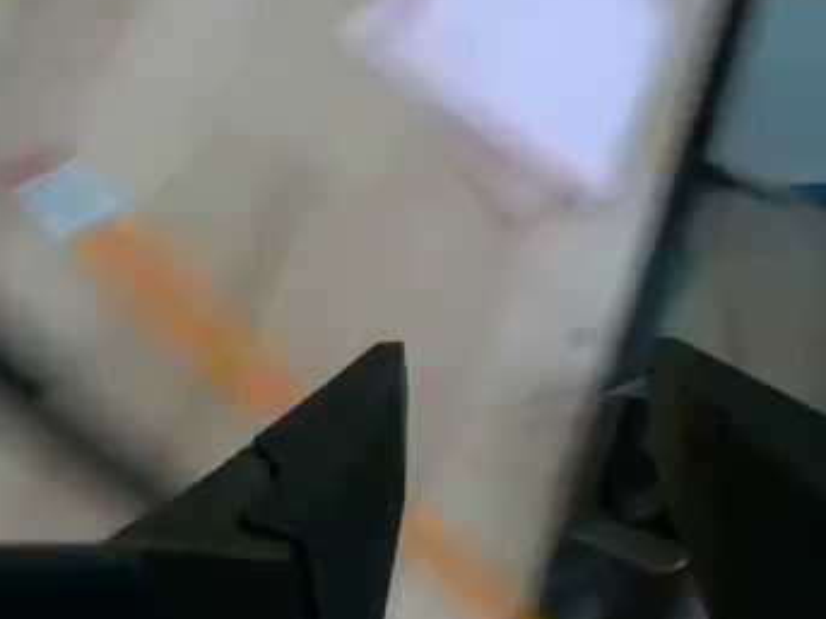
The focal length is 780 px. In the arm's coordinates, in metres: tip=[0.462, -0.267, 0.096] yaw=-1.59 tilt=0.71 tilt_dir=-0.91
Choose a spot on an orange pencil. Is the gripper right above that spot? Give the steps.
Orange pencil: pixel (186, 331)
Going straight down, the gripper lands at: (292, 337)
Error right in the picture ≈ -0.023 m
Error up in the picture ≈ 0.002 m
Picture right, in the arm's axes = (cos(yaw), sin(yaw)) = (cos(-1.59), sin(-1.59)) = (-0.019, -1.000)
Picture up, in the arm's axes = (-sin(yaw), cos(yaw)) = (1.000, -0.019)
Move = error right × picture right + error up × picture up = -0.023 × (-0.019, -1.000) + 0.002 × (1.000, -0.019) = (0.002, 0.023) m
Goal = tip + move = (0.462, -0.267) + (0.002, 0.023) = (0.464, -0.244) m
Distance to move = √(0.002² + 0.023²) = 0.023 m
Lined up (within 0.02 m)? 0.023 ≥ 0.02, so no
